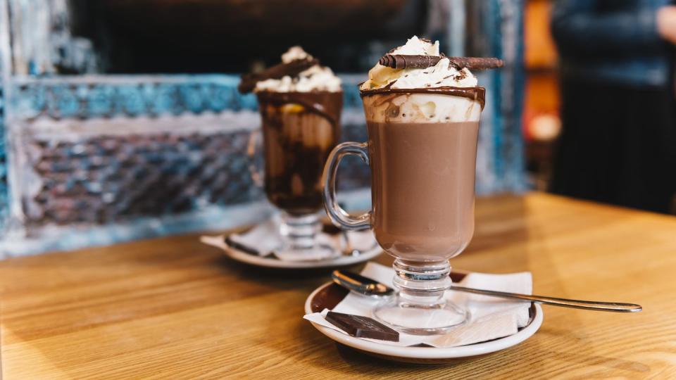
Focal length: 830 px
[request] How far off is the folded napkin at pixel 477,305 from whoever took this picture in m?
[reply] 0.52
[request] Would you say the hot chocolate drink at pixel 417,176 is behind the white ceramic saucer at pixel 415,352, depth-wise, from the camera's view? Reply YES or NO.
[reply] YES
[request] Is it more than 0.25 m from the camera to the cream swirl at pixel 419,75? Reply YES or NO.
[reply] YES
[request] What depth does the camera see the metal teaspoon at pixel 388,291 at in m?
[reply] 0.54
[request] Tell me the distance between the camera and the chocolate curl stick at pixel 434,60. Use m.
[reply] 0.49
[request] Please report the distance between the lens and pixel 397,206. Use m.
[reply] 0.51
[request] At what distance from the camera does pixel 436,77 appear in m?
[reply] 0.49
